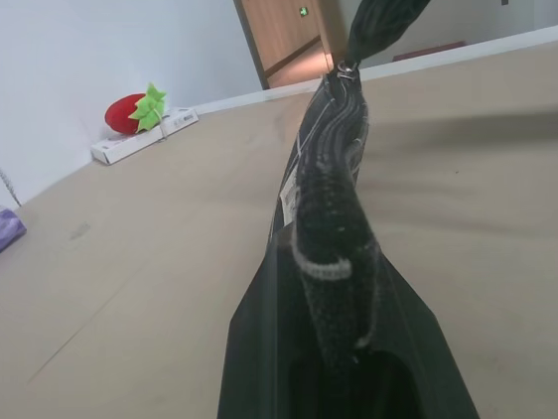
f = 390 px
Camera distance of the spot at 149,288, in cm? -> Close to 28.4 cm.
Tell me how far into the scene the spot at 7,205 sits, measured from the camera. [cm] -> Depth: 58.5 cm.
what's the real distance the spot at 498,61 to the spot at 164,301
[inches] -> Estimated: 18.6 in.
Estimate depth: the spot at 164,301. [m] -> Its depth is about 0.262 m.
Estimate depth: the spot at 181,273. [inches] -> It's about 11.3 in away.
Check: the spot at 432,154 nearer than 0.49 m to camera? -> Yes.
